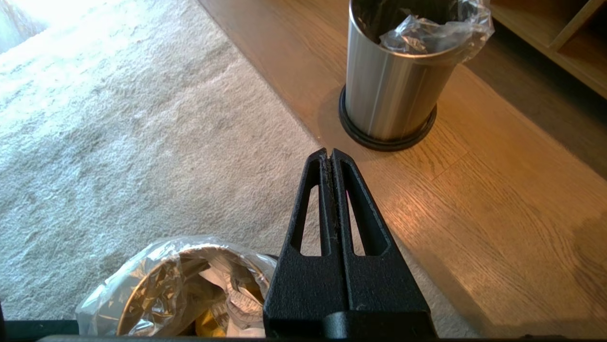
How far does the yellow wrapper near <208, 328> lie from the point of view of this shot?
491 millimeters

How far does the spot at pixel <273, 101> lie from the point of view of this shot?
789 millimeters

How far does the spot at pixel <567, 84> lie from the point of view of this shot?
734 millimeters

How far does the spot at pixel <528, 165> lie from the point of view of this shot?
675 millimeters

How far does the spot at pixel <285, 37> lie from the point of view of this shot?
864 millimeters

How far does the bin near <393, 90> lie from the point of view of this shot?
532 millimeters

